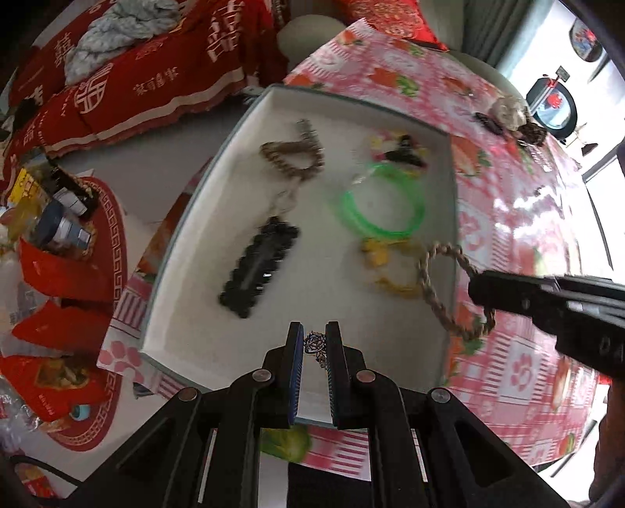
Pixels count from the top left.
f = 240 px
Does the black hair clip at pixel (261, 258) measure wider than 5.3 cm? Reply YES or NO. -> NO.
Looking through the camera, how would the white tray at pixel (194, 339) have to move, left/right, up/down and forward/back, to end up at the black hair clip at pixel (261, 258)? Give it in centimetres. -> Right 5.4 cm / up 6.2 cm / forward 1.2 cm.
